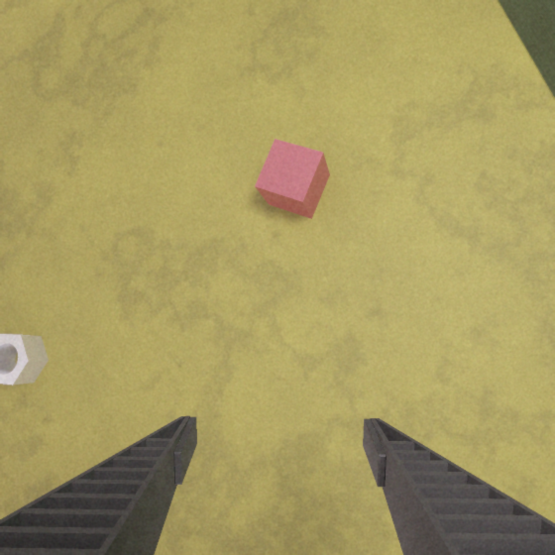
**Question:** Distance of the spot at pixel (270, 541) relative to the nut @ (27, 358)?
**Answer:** 22.7 centimetres

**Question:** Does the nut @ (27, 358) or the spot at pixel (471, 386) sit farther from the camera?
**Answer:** The nut @ (27, 358)

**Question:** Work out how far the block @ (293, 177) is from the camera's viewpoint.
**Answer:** 26.7 centimetres

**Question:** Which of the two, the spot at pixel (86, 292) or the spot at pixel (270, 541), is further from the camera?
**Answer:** The spot at pixel (86, 292)

